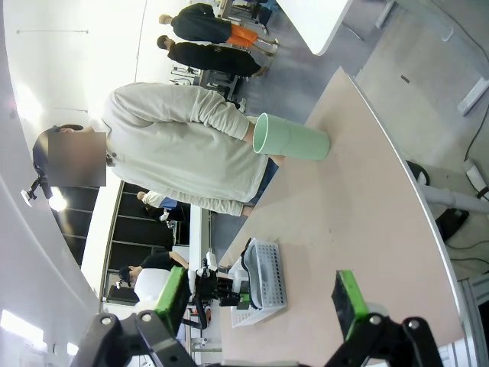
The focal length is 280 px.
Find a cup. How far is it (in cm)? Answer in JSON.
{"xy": [290, 138], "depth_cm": 55.8}
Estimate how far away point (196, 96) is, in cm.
83.3
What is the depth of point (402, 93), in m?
1.396
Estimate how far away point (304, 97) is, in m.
2.628
